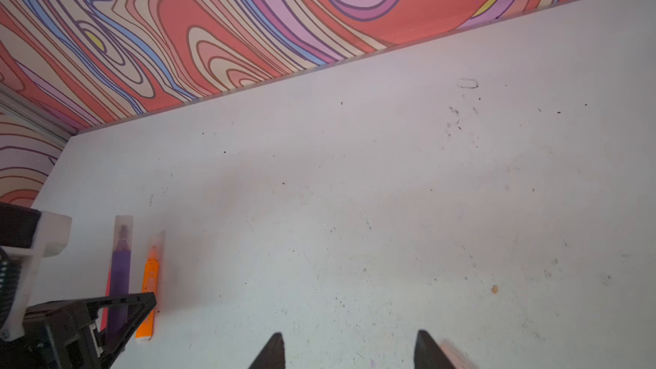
- How much left-right adjustment before the fingers are lined up with the orange pen? Report lengths in inches.
- 10.4 inches to the left
- how far forward along the approach axis is the orange pen relative to the finger tips
Report lengths in inches.
- 8.6 inches
